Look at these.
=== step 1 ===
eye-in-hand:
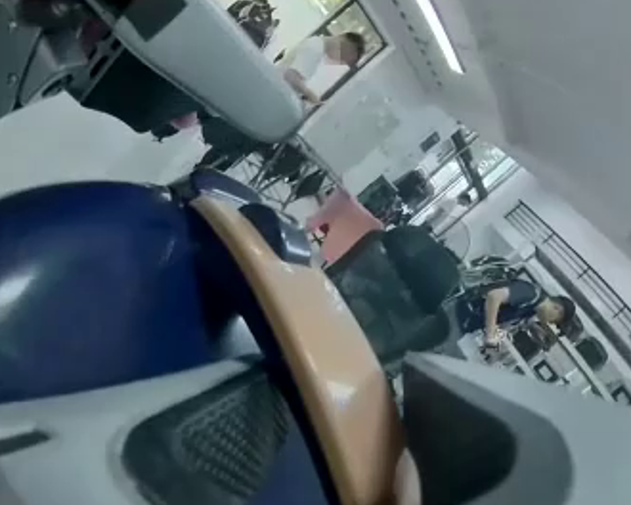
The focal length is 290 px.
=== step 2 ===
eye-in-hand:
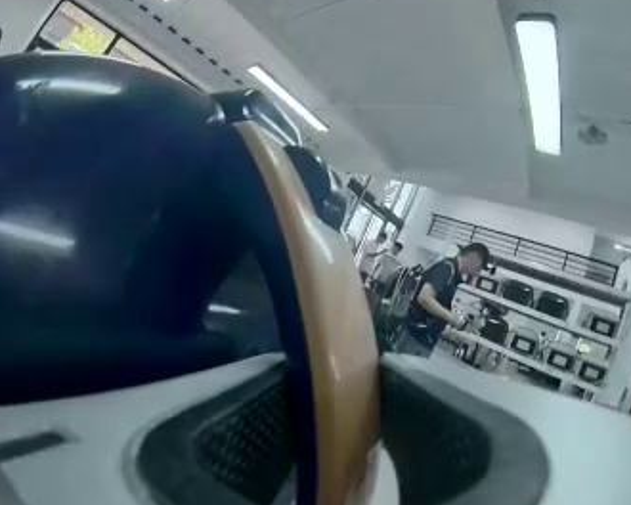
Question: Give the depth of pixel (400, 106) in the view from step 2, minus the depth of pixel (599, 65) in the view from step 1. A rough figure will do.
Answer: 1.4m

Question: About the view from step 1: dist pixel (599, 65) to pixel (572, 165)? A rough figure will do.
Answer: 1.5m

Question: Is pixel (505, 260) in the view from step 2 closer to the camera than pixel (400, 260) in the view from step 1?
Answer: Nope

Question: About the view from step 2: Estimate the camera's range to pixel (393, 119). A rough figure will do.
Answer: 2.8m

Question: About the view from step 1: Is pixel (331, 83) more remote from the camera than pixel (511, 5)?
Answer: Yep

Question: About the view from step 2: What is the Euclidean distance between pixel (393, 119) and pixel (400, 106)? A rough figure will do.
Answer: 0.3m

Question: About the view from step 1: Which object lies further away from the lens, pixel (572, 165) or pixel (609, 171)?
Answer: Pixel (572, 165)

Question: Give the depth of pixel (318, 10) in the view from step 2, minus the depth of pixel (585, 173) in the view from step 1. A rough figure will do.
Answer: -0.4m

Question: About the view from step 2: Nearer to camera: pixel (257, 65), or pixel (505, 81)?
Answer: Pixel (505, 81)

